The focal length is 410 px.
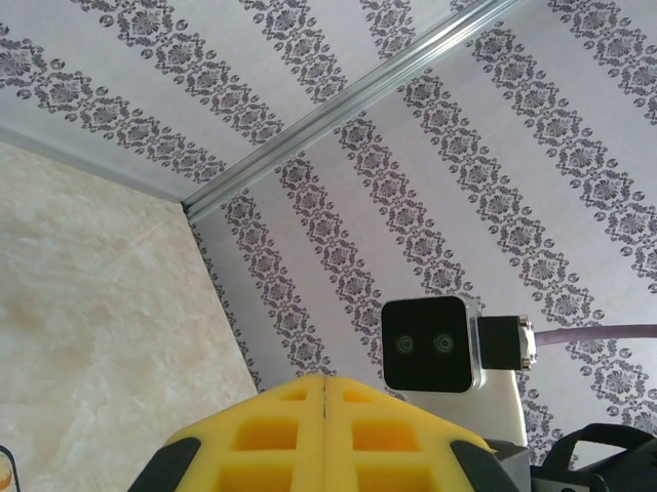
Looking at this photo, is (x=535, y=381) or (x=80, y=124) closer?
(x=80, y=124)

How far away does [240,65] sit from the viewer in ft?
1.87

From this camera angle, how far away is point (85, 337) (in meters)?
0.41

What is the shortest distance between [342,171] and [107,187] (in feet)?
1.26

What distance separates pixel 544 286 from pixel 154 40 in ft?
2.06

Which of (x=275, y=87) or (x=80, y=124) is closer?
(x=80, y=124)

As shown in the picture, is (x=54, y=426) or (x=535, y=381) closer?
(x=54, y=426)

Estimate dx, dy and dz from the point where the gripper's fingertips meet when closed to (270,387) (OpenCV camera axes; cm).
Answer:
(-9.1, 21.2, 62.1)

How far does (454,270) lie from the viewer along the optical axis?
648mm

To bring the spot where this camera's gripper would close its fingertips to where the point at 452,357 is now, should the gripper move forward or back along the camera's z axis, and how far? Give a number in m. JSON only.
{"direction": "forward", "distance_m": 0.078}

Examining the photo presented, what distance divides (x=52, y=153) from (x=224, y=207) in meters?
0.32

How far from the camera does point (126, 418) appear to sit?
40.6cm

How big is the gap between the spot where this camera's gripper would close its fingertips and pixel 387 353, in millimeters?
100

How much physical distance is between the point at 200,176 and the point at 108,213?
0.24 m

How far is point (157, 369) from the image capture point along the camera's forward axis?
478mm

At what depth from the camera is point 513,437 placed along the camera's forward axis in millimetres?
164

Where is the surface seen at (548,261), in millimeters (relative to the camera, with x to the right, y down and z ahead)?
(342, 19, 604)

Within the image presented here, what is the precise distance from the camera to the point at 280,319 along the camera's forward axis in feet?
2.41

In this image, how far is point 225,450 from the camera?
0.06m

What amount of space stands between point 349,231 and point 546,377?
379mm

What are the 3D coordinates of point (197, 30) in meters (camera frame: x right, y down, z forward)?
(-0.152, -0.270, 0.492)

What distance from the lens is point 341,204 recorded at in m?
0.73

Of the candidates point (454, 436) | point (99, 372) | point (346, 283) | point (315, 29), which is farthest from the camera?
point (346, 283)

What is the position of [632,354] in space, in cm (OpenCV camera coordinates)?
(43.2, 14.6, 55.4)

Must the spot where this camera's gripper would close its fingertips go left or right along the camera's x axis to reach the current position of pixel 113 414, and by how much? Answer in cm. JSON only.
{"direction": "left", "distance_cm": 20.6}

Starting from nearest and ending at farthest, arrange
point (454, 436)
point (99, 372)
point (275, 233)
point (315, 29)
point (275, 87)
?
point (454, 436)
point (99, 372)
point (315, 29)
point (275, 87)
point (275, 233)

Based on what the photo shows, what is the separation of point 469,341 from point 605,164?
0.58 metres
